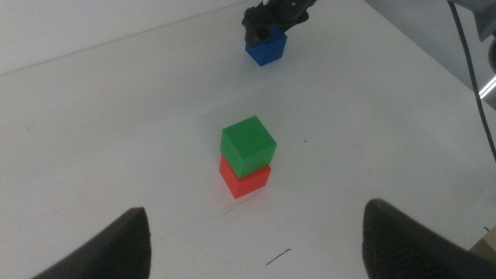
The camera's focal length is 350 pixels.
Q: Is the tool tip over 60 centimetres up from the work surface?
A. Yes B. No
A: B.
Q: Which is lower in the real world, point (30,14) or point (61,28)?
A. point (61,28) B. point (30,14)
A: A.
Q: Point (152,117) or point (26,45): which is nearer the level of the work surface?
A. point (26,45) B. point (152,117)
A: B.
